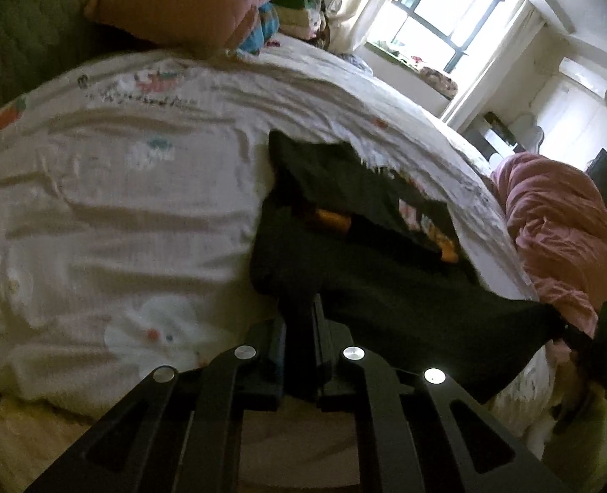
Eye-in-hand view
<question>Report the depth value at the point at (226, 327). Round it.</question>
<answer>19 cm</answer>
<question>Which is more close to camera, the point at (326, 62) or the point at (396, 297)?</question>
<answer>the point at (396, 297)</answer>
<question>Find the distance between the point at (358, 252) and the camera. Round it.</question>
<answer>30 cm</answer>
